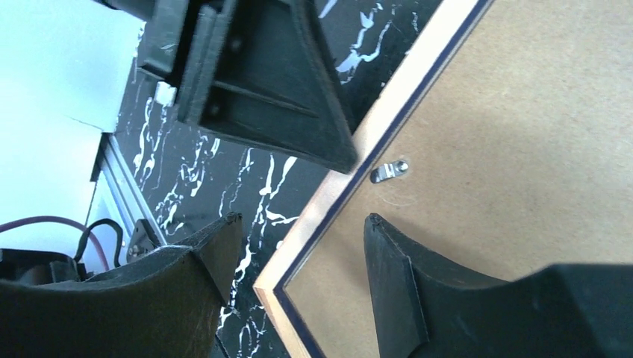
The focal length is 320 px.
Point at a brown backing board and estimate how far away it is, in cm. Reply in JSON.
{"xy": [510, 197], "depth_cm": 13.2}
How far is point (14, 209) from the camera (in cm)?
50.3
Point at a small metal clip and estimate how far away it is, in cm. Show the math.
Pixel: (392, 169)
Edges: (370, 177), (407, 164)
Apparent span = √((407 - 370)² + (177 - 164)²) = 39 px
Real span ≈ 2.1 cm
Depth = focal length · real span / apparent span = 320 · 2.1 / 39 = 17.2 cm
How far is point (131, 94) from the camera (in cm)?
46.2
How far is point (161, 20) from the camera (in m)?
0.119
